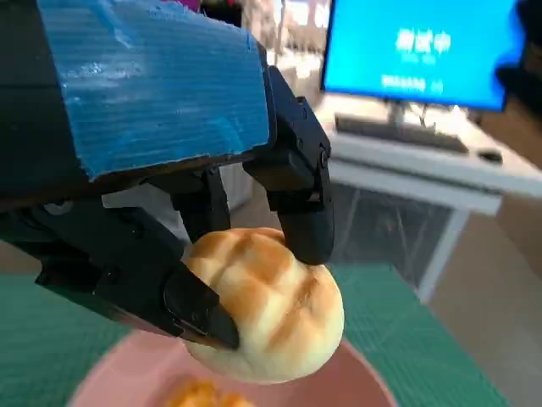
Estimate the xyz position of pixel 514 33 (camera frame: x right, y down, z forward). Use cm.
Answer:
(72.3, -50.9, 97.4)

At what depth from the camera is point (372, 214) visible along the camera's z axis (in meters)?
1.410

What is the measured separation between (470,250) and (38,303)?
231.2 centimetres

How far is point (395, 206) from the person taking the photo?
4.535 feet

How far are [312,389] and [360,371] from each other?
0.151 ft

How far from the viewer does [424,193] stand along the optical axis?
0.997 metres

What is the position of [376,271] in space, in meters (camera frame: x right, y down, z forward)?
(0.163, 0.101, 0.508)

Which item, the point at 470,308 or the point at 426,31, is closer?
the point at 426,31

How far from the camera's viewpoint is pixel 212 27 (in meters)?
0.068

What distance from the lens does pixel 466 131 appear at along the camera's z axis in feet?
4.180

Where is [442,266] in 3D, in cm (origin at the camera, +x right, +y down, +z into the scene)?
(76.5, 27.0, 146.3)

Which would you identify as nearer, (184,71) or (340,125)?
(184,71)

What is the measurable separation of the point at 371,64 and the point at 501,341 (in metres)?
1.319

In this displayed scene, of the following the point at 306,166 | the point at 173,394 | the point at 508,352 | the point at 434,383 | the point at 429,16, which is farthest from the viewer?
the point at 508,352

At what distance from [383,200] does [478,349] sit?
2.487 feet

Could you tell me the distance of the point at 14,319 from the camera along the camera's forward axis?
0.338 meters

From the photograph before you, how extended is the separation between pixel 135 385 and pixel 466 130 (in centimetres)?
143.0

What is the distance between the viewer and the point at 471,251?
2.080 meters

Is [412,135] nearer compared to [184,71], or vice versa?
[184,71]

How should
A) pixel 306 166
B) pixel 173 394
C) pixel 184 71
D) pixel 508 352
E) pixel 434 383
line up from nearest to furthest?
1. pixel 184 71
2. pixel 306 166
3. pixel 173 394
4. pixel 434 383
5. pixel 508 352

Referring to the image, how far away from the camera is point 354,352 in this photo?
0.251m

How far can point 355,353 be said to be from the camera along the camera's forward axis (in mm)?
250

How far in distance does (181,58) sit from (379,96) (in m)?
1.169
